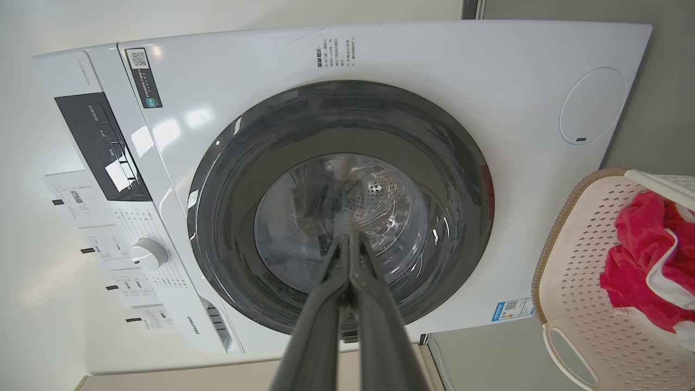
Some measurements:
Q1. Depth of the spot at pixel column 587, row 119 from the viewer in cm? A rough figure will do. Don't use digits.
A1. Forty-two centimetres.

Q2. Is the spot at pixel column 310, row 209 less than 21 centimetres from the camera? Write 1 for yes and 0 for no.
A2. 0

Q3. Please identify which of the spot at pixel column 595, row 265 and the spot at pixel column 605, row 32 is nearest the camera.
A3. The spot at pixel column 605, row 32.

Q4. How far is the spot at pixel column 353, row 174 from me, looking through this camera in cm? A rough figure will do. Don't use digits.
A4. Forty-six centimetres.

